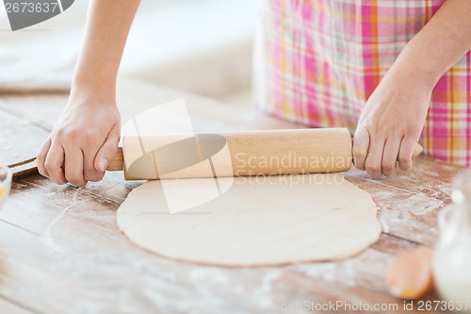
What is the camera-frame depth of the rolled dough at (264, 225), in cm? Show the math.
Edges: (117, 225), (376, 216)
Physical size across the line of sight ≈ 26.1 cm
Size in the image = √((376 − 117)² + (225 − 216)²) = 259 px
Focal length ≈ 1030 px
Distance = focal length × physical size ÷ size in the image = 1030 × 26.1 ÷ 259 = 103.8 cm
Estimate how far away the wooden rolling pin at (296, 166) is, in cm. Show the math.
Edges: (112, 156), (421, 146)
Physical size across the line of sight ≈ 33.9 cm
Size in the image = √((421 − 112)² + (156 − 146)²) = 309 px
Distance = focal length × physical size ÷ size in the image = 1030 × 33.9 ÷ 309 = 113.0 cm
